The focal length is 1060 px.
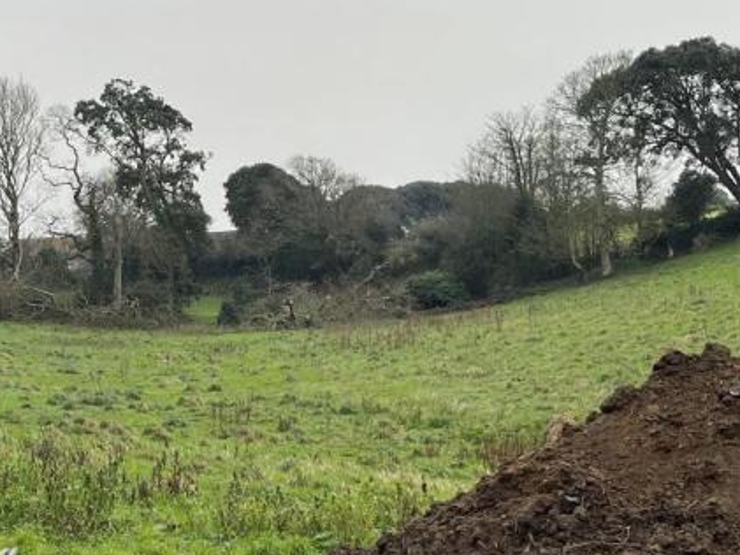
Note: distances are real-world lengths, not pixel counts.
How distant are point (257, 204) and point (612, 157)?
55.9ft

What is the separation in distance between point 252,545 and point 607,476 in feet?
9.78

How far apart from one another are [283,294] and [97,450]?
4114cm

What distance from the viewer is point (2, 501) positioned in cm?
920

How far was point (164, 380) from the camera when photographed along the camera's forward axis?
89.1ft

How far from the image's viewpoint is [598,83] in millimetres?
54221

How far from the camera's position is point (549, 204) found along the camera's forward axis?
52520 mm

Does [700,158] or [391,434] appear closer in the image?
[391,434]

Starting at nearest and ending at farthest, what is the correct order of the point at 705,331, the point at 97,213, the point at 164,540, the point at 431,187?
the point at 164,540, the point at 705,331, the point at 97,213, the point at 431,187

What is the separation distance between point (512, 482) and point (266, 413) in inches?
525

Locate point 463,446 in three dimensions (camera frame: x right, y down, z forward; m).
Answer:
(1.38, 2.70, 17.47)

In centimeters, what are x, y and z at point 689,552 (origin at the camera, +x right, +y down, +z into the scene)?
(183, 166, 685)

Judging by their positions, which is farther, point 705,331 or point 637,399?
point 705,331

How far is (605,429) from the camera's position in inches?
333

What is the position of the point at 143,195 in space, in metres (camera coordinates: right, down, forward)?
(-11.58, -4.27, 54.29)

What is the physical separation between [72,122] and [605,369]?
3470 centimetres

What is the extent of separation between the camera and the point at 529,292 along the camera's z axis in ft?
170

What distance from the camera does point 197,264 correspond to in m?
57.2

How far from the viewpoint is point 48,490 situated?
30.9ft

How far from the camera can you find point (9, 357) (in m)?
30.3

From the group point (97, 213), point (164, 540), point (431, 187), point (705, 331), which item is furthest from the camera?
point (431, 187)

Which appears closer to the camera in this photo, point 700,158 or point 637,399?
point 637,399

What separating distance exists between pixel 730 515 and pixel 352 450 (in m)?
9.85
